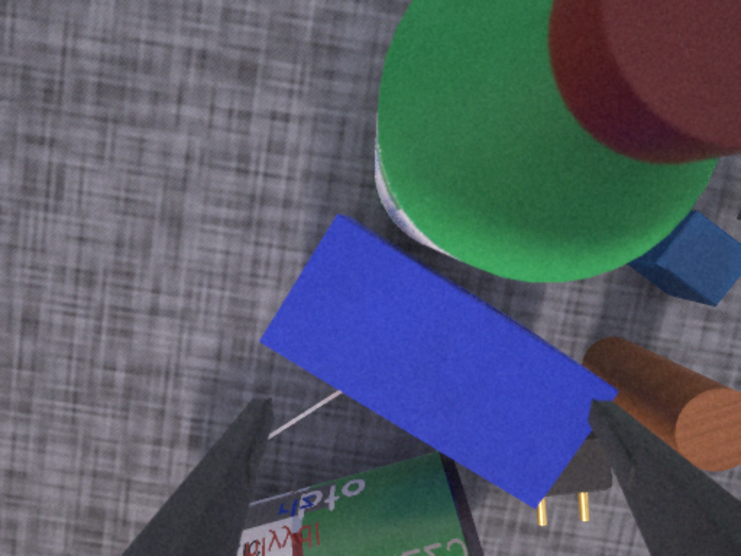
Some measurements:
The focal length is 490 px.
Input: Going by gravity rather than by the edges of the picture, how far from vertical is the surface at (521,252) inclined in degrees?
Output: 32°
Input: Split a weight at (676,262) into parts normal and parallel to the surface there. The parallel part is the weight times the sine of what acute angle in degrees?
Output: 1°
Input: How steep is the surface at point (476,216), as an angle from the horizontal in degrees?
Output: 58°
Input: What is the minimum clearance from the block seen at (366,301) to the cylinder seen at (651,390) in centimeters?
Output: 2.6 centimetres
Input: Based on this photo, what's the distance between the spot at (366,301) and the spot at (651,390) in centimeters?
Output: 10.8 centimetres
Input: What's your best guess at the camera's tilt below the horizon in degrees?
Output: 83°
